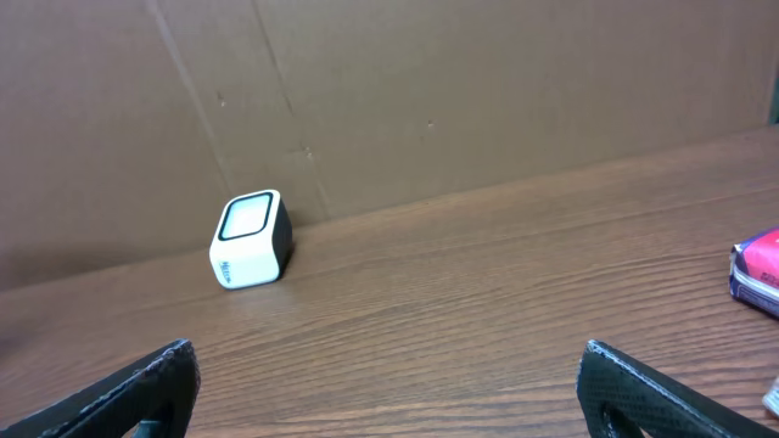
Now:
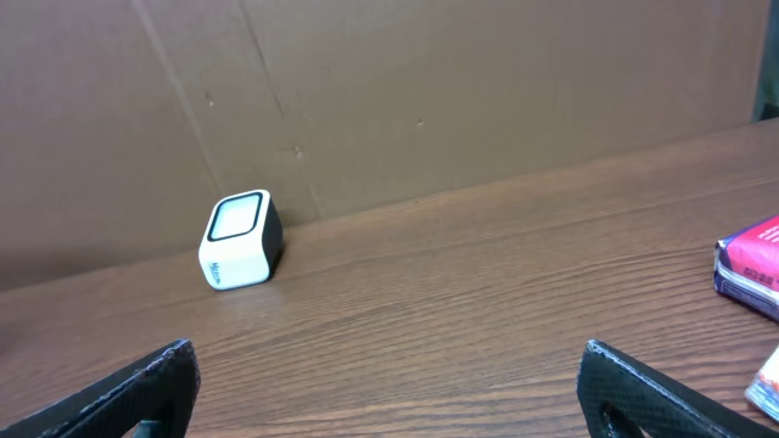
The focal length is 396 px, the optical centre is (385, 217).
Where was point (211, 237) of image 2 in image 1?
[221, 237]
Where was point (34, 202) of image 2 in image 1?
[49, 200]
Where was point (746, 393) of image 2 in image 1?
[764, 400]
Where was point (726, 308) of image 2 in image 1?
[742, 313]
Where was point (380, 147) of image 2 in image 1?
[390, 148]
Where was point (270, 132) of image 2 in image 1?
[281, 132]
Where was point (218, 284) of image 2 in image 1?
[228, 283]
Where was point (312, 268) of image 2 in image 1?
[321, 268]
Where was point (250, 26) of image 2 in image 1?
[262, 27]
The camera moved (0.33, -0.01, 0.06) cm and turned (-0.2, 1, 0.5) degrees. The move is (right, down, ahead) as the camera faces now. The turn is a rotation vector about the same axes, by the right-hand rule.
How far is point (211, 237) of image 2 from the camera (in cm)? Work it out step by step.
In image 1: (221, 237)
Lens distortion: small
Corrected for the turn = (221, 237) rotated by (0.2, -1, -0.5) degrees = (213, 237)
Shift in x = 213 - 211 = 2 px, too small to triangulate
Depth by eye ≈ 52.3 cm
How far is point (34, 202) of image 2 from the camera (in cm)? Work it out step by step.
In image 1: (49, 200)
Lens distortion: small
Corrected for the turn = (49, 200) rotated by (0.2, -1, -0.5) degrees = (37, 201)
Shift in x = 37 - 34 = 3 px, too small to triangulate
Depth by eye ≈ 67.8 cm
